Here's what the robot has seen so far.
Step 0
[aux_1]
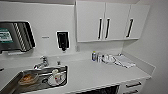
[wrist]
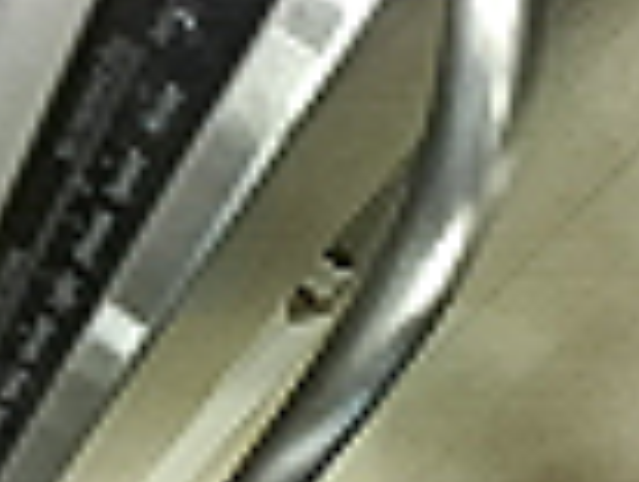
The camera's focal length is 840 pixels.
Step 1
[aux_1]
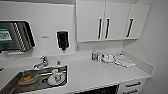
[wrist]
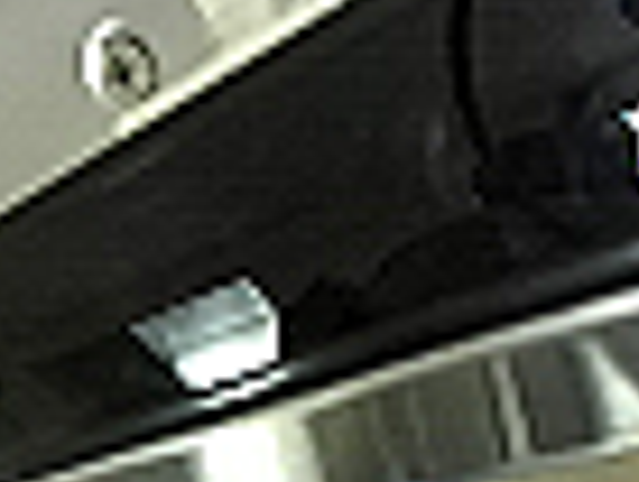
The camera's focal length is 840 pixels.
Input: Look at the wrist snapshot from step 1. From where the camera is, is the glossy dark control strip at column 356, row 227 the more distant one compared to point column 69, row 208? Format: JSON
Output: {"result": false}
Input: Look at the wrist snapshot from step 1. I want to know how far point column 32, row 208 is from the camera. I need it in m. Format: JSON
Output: {"result_m": 0.176}
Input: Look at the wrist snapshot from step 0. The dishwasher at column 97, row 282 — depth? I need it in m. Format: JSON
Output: {"result_m": 0.226}
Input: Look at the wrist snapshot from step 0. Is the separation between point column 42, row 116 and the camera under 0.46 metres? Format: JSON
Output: {"result": true}
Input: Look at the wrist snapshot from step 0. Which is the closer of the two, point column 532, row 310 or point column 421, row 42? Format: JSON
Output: {"result": "point column 421, row 42"}
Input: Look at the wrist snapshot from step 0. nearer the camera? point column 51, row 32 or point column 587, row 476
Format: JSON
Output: {"result": "point column 51, row 32"}
